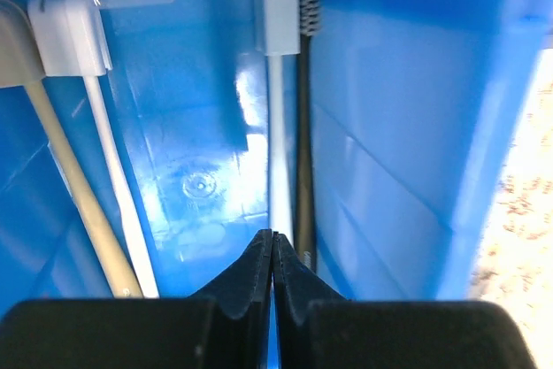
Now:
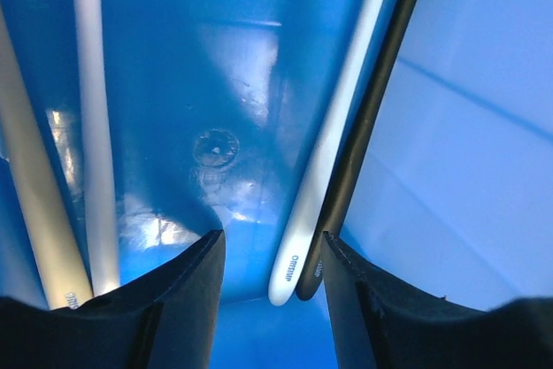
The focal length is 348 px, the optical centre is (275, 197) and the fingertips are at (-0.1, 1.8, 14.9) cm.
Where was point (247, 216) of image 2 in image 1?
[239, 228]
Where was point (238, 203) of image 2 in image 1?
[228, 219]
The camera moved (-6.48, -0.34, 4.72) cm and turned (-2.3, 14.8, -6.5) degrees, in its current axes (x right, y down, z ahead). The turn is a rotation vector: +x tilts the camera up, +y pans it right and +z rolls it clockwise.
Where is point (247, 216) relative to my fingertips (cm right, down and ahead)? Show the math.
In image 1: (239, 228)
Lens distortion: small
Corrected for the turn = (239, 228) rotated by (2.3, -14.8, 6.5) degrees = (141, 206)
Shift in x = 141 − 247 = -106 px
Pixels from centre = 141 − 275 = -134 px
Depth = (focal length × move right − pixels from centre × move ahead) / shift = (348 × (-6.48) − (-134) × 4.72) / (-106) = (-2255.04 − (-632.48)) / (-106) = -1622.56 / (-106) = 15.3 cm
Right of the camera = (x − centre x) × depth / focal length = (247 − 275) × 15.3 / 348 = -1.2 cm
Down from the camera = (y − centre y) × depth / focal length = (216 − 197) × 15.3 / 348 = 0.8 cm
From the fingertips = (right, down, depth) − fingertips = (-1.2, 0.8, 15.3) − (-0.1, 1.8, 14.9) = (-1.1, -1.0, 0.4) cm
Would closing now pinch that exact spot? maybe
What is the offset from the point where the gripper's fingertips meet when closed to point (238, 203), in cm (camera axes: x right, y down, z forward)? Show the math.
In image 1: (228, 219)
Lens distortion: small
Corrected for the turn = (228, 219) rotated by (2.3, -14.8, 6.5) degrees = (130, 195)
Shift in x = 130 − 238 = -108 px
Pixels from centre = 130 − 275 = -145 px
Depth = (focal length × move right − pixels from centre × move ahead) / shift = (348 × (-6.48) − (-145) × 4.72) / (-108) = (-2255.04 − (-684.4)) / (-108) = -1570.64 / (-108) = 14.5 cm
Right of the camera = (x − centre x) × depth / focal length = (238 − 275) × 14.5 / 348 = -1.5 cm
Down from the camera = (y − centre y) × depth / focal length = (203 − 197) × 14.5 / 348 = 0.2 cm
From the fingertips = (right, down, depth) − fingertips = (-1.5, 0.2, 14.5) − (-0.1, 1.8, 14.9) = (-1.4, -1.6, -0.4) cm
Would closing now pinch that exact spot? maybe
